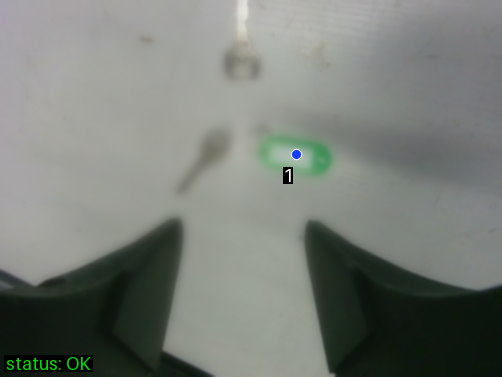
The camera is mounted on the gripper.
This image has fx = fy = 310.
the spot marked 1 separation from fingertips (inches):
3.3
